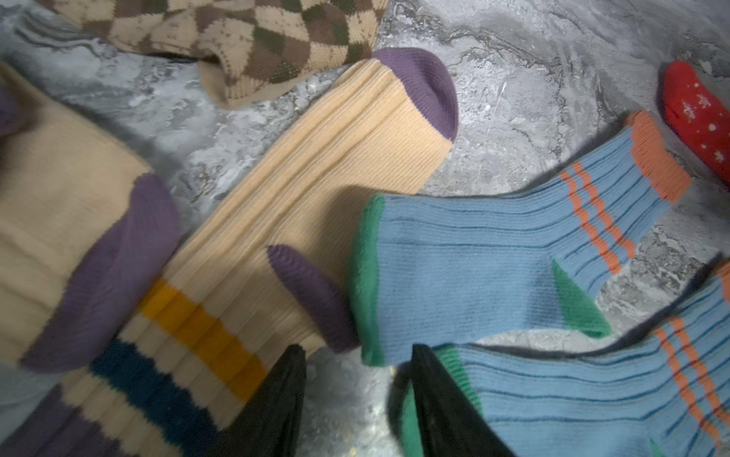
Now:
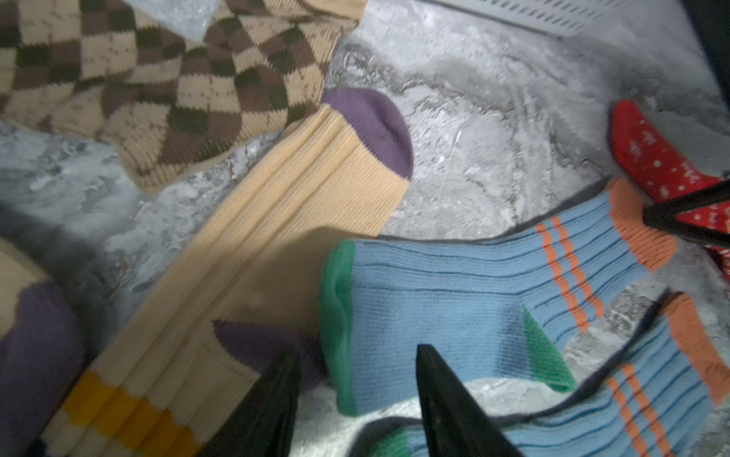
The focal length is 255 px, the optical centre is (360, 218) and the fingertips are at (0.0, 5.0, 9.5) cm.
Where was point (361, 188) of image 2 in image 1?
[405, 143]
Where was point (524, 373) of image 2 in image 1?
[556, 323]
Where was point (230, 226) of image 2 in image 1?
[282, 162]
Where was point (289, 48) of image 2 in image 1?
out of view
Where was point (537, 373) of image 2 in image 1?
[569, 321]
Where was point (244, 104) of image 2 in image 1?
[313, 35]
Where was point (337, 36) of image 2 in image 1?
out of view
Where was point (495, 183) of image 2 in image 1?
[540, 134]
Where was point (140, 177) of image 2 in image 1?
[227, 87]
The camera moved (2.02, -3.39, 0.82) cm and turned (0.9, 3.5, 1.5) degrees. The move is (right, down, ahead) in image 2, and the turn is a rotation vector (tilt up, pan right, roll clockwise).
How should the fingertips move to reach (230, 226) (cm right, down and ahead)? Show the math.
Same point in image 1: (282, 162)
Lens distortion: small, but non-square pixels can throw off triangulation
Depth by eye ≈ 12.6 cm
Right of the camera = (x − centre x) × depth / focal length = (230 − 360) × 12.6 / 255 = -6.4 cm
Down from the camera = (y − centre y) × depth / focal length = (226 − 218) × 12.6 / 255 = 0.4 cm
Offset = (right, down, depth) − fingertips = (-6.4, 0.4, 12.6) − (0.0, 5.0, 9.5) = (-6.4, -4.6, 3.1) cm
Between the fingers? no
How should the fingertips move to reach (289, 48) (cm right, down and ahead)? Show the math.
Same point in image 1: out of view, so can't triangulate
Depth by eye ≈ 13.9 cm
Right of the camera ≈ -3.8 cm
Down from the camera ≈ -8.6 cm
Offset = (right, down, depth) − fingertips = (-3.8, -8.6, 13.9) − (0.0, 5.0, 9.5) = (-3.8, -13.6, 4.4) cm
Between the fingers? no
